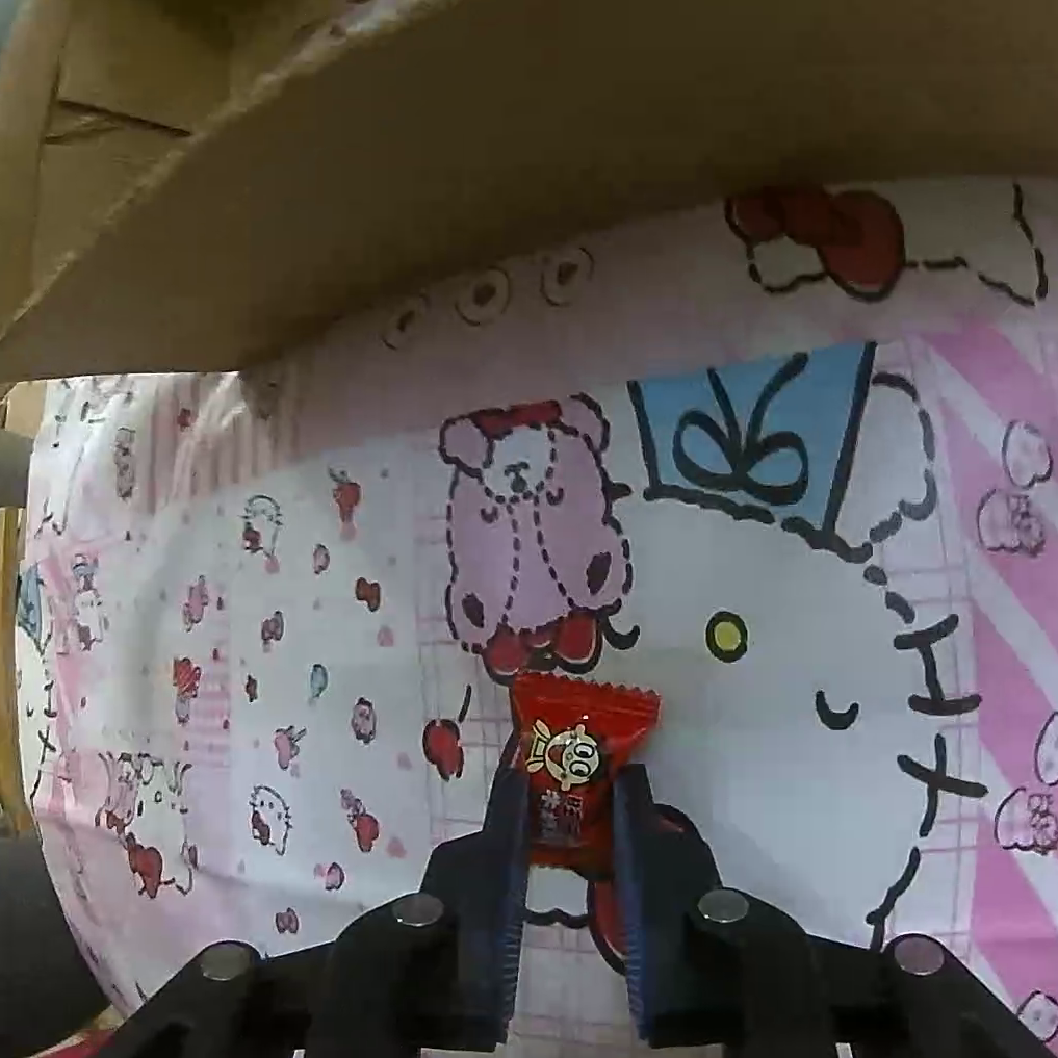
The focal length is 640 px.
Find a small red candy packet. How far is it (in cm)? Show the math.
Position in the image: (575, 727)
Endpoints: (555, 865), (588, 682)
Apparent size = sqrt((588 - 555)^2 + (865 - 682)^2) = 186 px
Real size: about 3.7 cm
Distance = focal length * real size / apparent size = 640 * 3.7 / 186 = 12.7 cm
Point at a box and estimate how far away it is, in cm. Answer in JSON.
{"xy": [240, 139], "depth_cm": 5.9}
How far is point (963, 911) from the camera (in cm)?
9.5
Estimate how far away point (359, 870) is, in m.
0.148
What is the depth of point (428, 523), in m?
0.146
